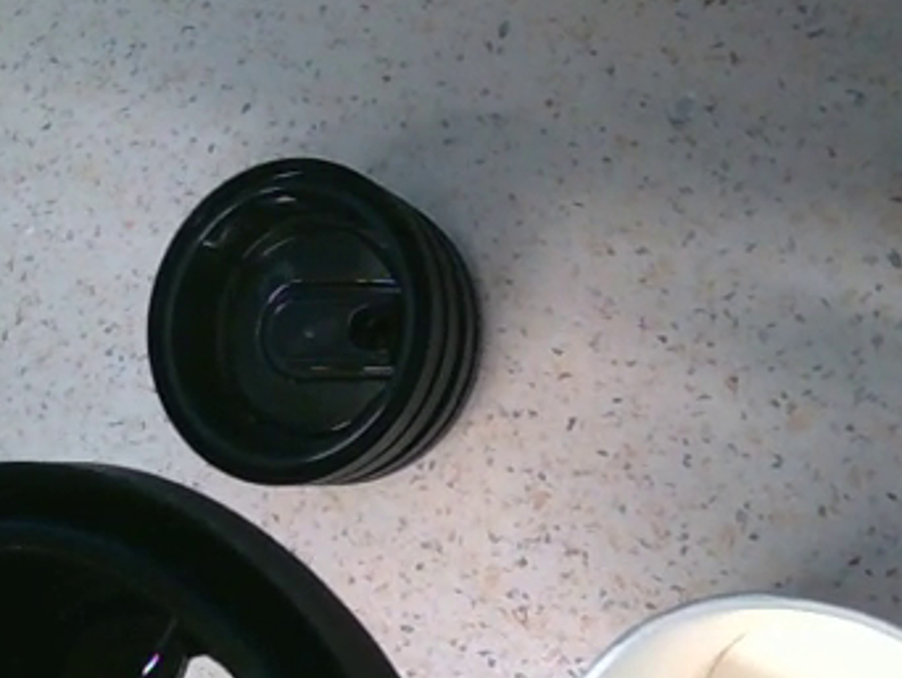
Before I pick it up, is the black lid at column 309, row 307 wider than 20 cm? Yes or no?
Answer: no
